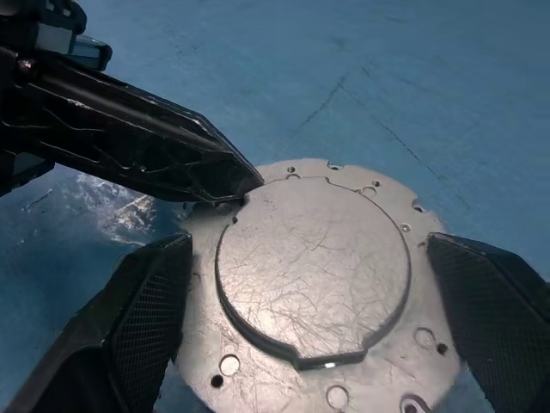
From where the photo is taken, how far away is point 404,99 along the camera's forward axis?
0.708 ft

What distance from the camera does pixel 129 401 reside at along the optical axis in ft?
0.21

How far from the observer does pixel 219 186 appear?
0.361ft

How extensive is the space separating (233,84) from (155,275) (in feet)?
0.57

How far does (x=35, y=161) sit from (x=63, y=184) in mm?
75

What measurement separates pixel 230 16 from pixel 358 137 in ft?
0.54

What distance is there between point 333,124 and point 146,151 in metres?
0.13

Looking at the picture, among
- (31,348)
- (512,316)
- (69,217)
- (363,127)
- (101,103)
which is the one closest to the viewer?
(512,316)

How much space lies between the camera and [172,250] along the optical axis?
8.5 centimetres

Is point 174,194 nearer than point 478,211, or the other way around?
point 174,194

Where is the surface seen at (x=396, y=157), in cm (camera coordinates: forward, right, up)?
(18.3, 6.8, 2.6)

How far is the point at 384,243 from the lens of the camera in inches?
3.78

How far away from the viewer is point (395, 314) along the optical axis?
0.280 ft

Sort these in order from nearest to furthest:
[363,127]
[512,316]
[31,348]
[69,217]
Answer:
1. [512,316]
2. [31,348]
3. [69,217]
4. [363,127]

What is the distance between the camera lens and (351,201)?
0.10 meters

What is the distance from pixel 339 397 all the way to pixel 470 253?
44 millimetres

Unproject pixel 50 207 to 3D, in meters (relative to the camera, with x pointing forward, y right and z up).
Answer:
(0.163, -0.106, 0.000)

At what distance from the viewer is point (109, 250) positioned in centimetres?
14.7

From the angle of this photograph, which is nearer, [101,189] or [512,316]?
[512,316]

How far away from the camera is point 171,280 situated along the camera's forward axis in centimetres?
8.3

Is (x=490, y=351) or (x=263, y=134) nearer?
(x=490, y=351)

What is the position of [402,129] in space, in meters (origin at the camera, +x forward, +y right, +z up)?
(0.198, 0.077, 0.045)

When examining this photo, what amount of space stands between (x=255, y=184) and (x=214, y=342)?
0.05m
